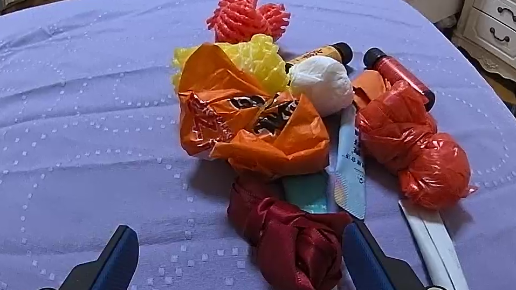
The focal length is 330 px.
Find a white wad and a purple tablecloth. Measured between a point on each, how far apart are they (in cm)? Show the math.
White wad: at (321, 84), depth: about 18.8 cm
Purple tablecloth: at (19, 132), depth: about 20.8 cm
Difference across the image: about 21.5 cm
Depth difference = 20.8 - 18.8 = 2.0 cm
Total distance = sqrt(difference across the image^2 + depth difference^2) = sqrt(21.5^2 + 2.0^2) = 21.6 cm
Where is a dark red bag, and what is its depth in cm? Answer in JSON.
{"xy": [295, 241], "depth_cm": 12.1}
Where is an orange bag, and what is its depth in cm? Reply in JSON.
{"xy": [250, 122], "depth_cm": 16.6}
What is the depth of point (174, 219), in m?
0.164
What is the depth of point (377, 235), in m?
0.156
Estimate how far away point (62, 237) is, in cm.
15.3
